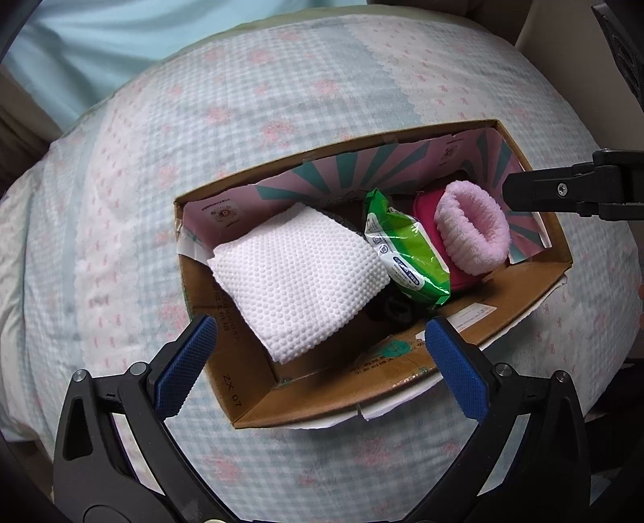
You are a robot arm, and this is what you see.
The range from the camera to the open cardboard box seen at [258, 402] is 16.1 cm.
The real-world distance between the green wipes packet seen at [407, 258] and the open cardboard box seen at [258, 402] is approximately 16.3 cm.
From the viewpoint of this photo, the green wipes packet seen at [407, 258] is 18.4 cm away.
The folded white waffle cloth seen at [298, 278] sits 16.6 cm from the camera.
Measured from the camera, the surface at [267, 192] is 19.4 cm away.
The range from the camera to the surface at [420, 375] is 13.3 cm.
